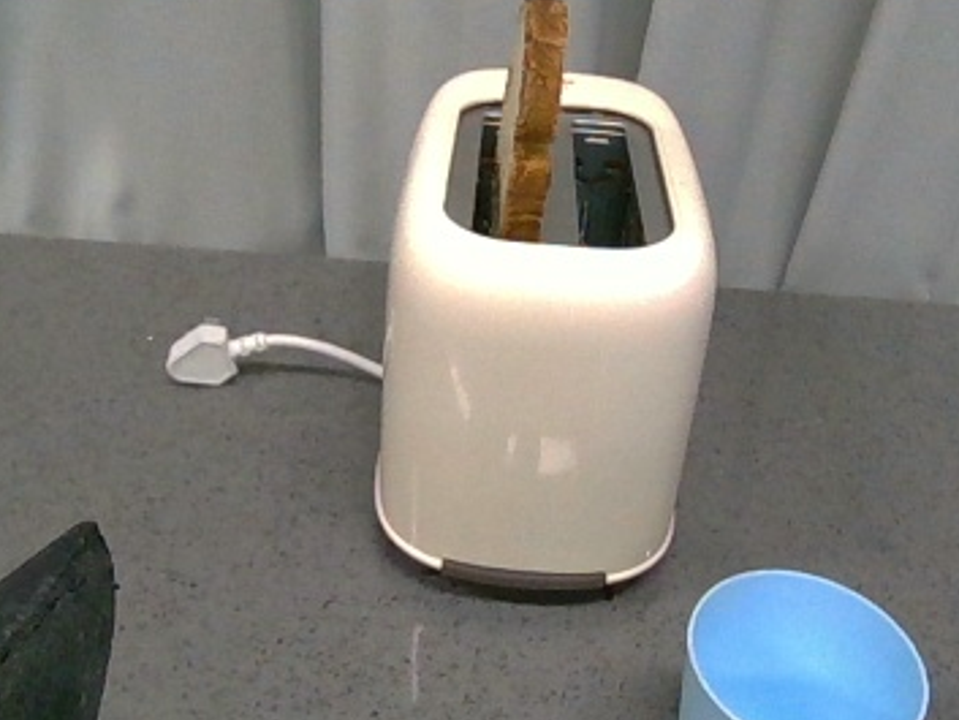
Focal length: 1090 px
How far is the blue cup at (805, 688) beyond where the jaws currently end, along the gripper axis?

Estimated 20.9 centimeters.

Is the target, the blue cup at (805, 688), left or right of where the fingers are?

Looks like right.

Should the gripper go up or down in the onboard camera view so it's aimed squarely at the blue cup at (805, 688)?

That's a move down.

